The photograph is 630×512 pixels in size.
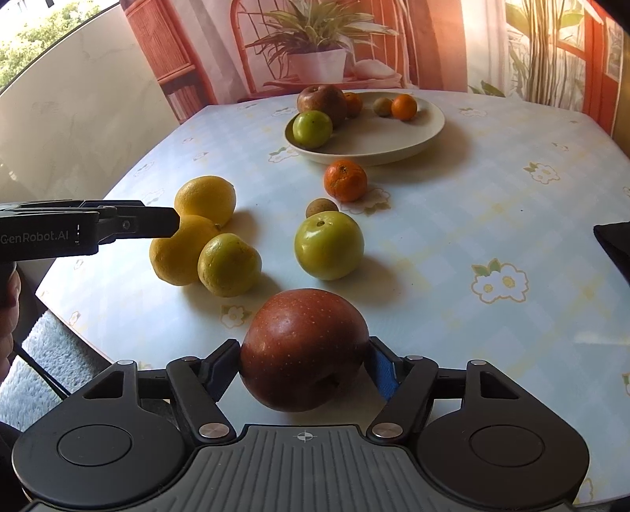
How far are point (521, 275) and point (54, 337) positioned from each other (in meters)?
0.486

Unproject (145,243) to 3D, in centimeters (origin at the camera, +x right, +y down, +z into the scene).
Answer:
(-18.5, -3.7, 31.0)

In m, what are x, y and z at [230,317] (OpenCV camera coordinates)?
(-0.054, 0.031, 0.215)

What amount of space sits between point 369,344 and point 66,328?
35.2 centimetres

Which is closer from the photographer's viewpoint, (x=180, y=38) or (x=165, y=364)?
(x=165, y=364)

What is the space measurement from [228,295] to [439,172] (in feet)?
0.746

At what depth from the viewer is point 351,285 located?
0.672ft

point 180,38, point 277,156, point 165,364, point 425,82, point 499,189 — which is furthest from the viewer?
point 180,38

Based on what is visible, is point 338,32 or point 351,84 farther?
point 351,84

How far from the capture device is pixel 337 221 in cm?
18.7

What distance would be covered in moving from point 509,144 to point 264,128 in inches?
13.98

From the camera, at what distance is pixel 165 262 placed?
20.9 cm

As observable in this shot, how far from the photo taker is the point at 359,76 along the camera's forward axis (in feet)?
1.732

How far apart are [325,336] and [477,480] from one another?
0.269 feet

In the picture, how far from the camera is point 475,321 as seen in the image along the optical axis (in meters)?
0.162

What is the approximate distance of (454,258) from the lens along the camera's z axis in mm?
195

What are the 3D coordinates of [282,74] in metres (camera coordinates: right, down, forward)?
(-0.048, -0.488, 0.595)

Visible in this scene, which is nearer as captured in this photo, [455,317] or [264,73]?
[455,317]

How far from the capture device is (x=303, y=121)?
0.987 feet

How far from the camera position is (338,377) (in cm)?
11.6

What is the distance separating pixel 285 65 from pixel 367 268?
0.616m

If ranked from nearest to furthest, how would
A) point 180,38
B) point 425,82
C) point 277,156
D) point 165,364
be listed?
1. point 165,364
2. point 277,156
3. point 425,82
4. point 180,38

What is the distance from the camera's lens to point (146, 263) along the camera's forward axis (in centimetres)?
28.7
